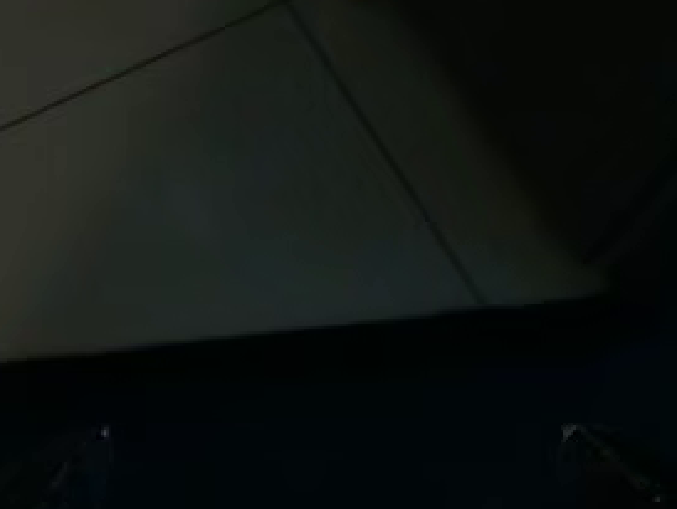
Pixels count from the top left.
Along the camera's viewing axis, the point at (x=641, y=198) is 0.72 m out.
The segment joining the point at (x=529, y=208) and the point at (x=82, y=282) has a length of 0.38 m.
The distance between the lens and the point at (x=164, y=176) is 0.83 m.
Between the point at (x=28, y=468) and the point at (x=82, y=282), the greater distance from the camera belongs to the point at (x=82, y=282).
The z-distance from the camera to the point at (x=28, y=327) is 0.78 m.
